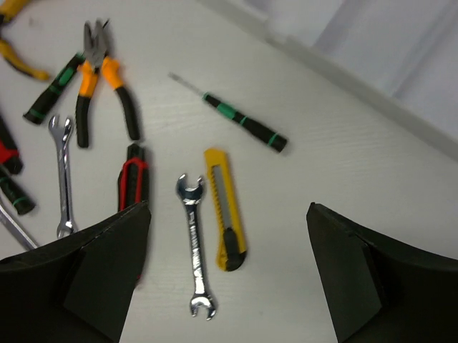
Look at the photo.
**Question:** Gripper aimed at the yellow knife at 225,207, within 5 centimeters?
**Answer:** No.

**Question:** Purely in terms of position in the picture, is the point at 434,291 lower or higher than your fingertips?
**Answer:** The point at 434,291 is lower in the picture.

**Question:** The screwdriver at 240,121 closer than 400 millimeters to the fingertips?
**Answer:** Yes.

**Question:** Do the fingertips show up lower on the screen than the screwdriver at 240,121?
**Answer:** Yes.

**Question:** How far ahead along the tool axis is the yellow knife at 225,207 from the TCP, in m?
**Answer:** The fingertips would draw level with the yellow knife at 225,207 after a forward move of 0.079 meters.

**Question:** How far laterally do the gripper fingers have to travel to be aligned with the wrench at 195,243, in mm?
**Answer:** Laterally, the wrench at 195,243 lies away from the gripper tips by 34 millimeters to the left.

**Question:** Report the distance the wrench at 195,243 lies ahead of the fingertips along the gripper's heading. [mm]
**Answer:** The forward distance from the fingertips along the approach axis to the wrench at 195,243 is 56 millimeters.

